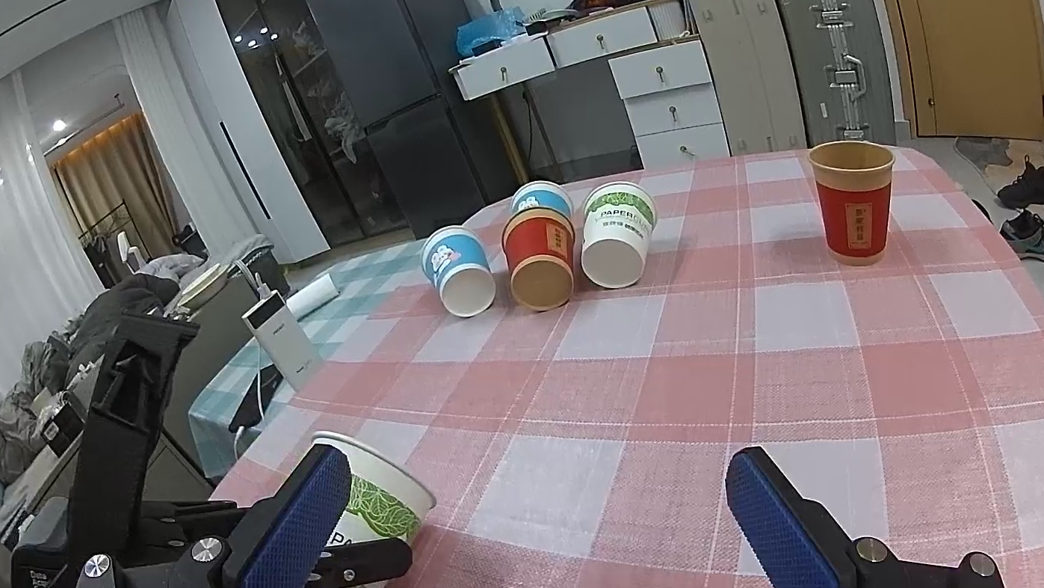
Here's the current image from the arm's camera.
Input: In top-left-origin pixel coordinates, is the y of the white power bank seen at (274, 325) minus the y of the white cup seen at (619, 211) negative or positive?
(A) negative
(B) positive
Output: B
Input: Spin the picture a full turn in its own plane. Which side of the white power bank seen at (274, 325) is the white cup seen at (619, 211) on then, left or right?
(A) right
(B) left
Output: A
Input: From the viewpoint of someone looking out from the camera, is the white power bank seen at (274, 325) on their left or right?
(A) right
(B) left
Output: B
